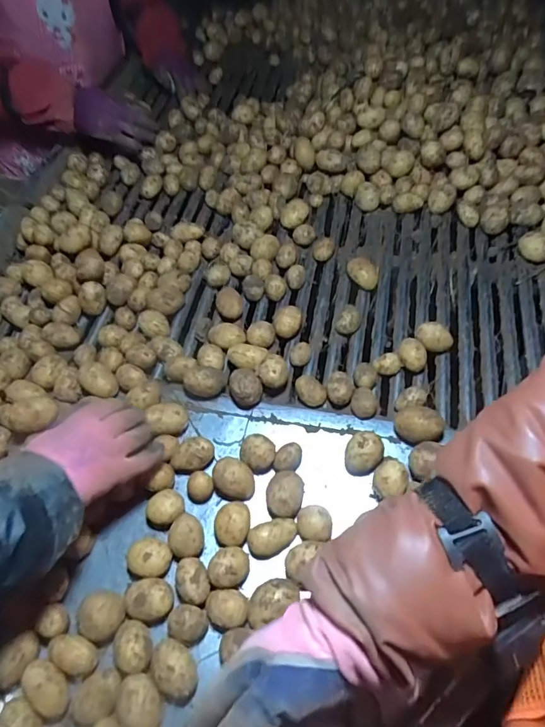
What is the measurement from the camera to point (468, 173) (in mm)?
807

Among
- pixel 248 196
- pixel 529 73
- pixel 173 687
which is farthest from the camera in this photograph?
pixel 529 73

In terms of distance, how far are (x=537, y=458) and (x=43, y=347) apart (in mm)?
631

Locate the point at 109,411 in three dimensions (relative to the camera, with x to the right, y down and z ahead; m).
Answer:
(-0.180, 0.053, 0.507)

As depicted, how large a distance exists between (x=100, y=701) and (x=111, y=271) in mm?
579

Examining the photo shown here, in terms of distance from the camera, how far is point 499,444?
30.3 centimetres

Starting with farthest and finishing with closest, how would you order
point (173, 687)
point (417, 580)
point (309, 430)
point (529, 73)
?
point (529, 73) → point (309, 430) → point (173, 687) → point (417, 580)

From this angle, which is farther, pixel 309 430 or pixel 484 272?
pixel 484 272

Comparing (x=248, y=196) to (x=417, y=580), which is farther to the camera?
(x=248, y=196)

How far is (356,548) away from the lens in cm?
31.1

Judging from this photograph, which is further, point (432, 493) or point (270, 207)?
point (270, 207)

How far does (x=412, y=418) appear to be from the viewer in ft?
1.85

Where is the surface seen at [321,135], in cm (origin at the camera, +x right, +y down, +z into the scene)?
(9.2, -42.9, 86.2)

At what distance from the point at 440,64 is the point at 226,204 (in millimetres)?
655

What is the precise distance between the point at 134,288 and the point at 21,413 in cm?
26.5

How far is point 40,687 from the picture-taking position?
44.1 cm

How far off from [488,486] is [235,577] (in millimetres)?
298

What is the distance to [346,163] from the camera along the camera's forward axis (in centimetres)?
85.7

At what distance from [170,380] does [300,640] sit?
0.41 meters

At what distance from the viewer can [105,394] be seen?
62.7cm

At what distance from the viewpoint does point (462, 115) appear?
0.89 meters

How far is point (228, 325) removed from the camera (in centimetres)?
65.9

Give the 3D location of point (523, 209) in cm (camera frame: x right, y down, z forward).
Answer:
(42.7, -26.3, 78.1)
